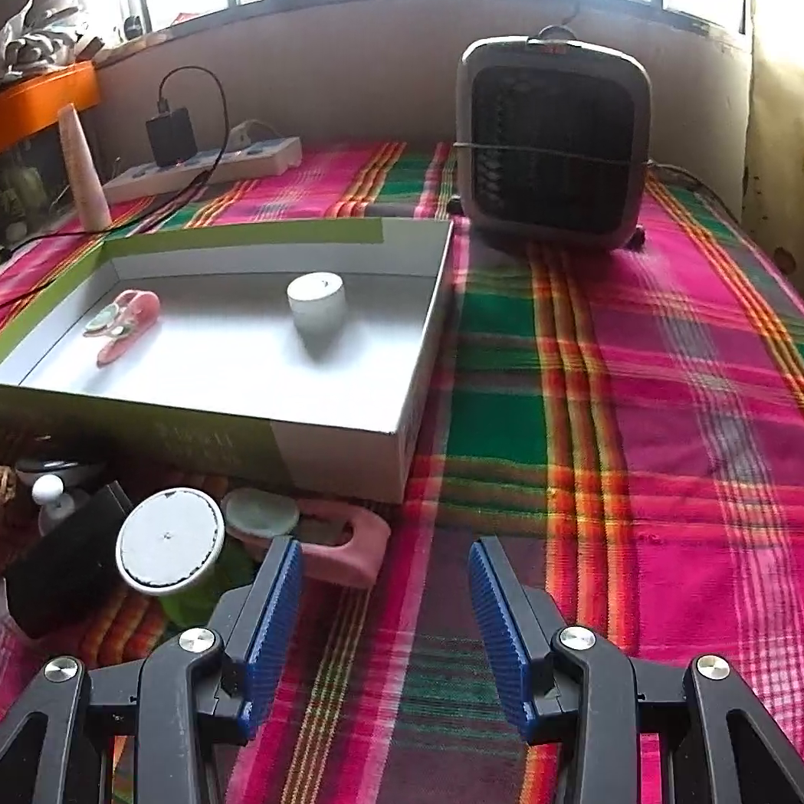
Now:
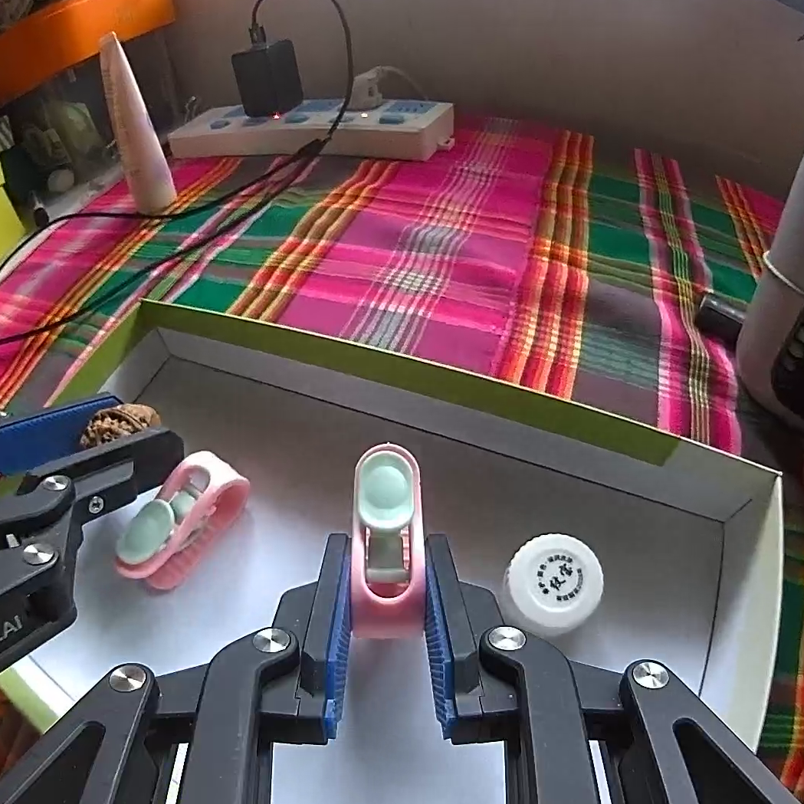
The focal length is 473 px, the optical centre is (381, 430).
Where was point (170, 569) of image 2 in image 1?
[117, 346]
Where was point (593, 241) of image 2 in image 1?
[383, 190]
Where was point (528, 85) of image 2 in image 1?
[359, 117]
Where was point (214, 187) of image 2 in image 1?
[138, 213]
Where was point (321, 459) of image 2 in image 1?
[204, 293]
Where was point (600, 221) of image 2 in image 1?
[393, 181]
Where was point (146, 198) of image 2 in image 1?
[92, 221]
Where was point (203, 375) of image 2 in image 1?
[138, 283]
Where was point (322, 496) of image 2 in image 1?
[203, 305]
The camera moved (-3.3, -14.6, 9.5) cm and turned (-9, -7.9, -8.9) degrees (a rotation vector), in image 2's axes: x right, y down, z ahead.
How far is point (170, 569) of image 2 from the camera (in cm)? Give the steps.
Match in image 1: (117, 346)
Lens distortion: too large to triangulate
Depth by eye: about 13.6 cm
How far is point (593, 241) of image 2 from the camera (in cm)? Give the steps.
Match in image 1: (383, 190)
Lens distortion: too large to triangulate
Depth by eye: about 22.7 cm
